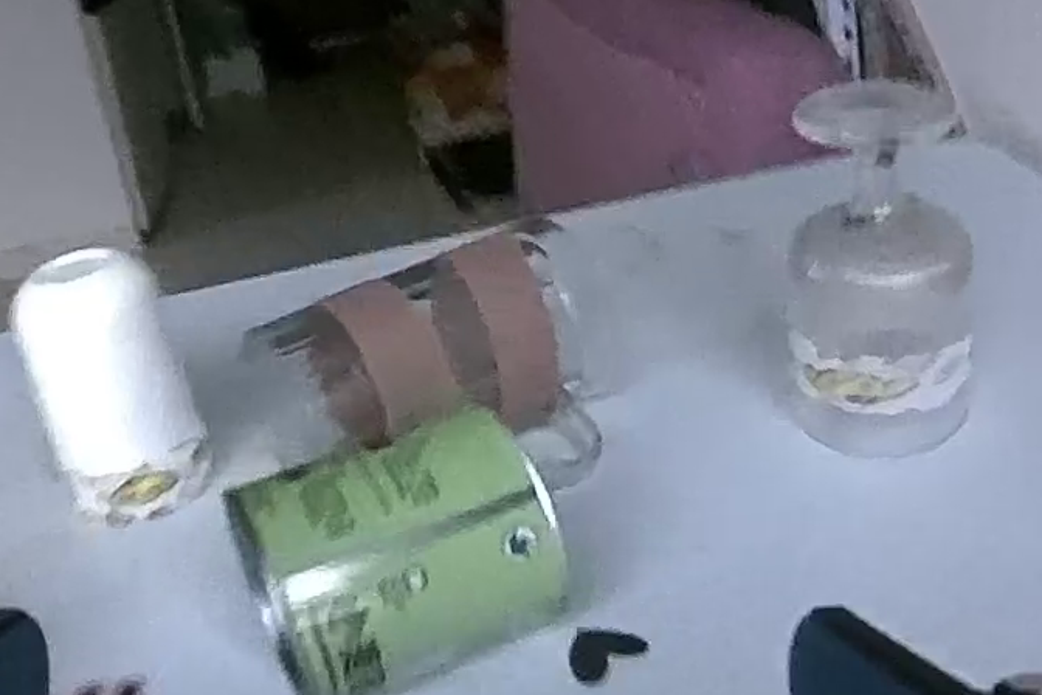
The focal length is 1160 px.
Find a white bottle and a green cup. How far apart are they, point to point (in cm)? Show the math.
White bottle: pixel (109, 383), depth ≈ 43.3 cm
Green cup: pixel (411, 563), depth ≈ 31.3 cm
Gap in the image plane ≈ 12.6 cm
Depth gap = 43.3 − 31.3 = 12.0 cm
Distance = √(gap in the image plane² + depth gap²) = √(12.6² + 12.0²) = 17.4 cm
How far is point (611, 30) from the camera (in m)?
1.08
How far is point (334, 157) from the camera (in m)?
3.30
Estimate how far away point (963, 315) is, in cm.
39.0
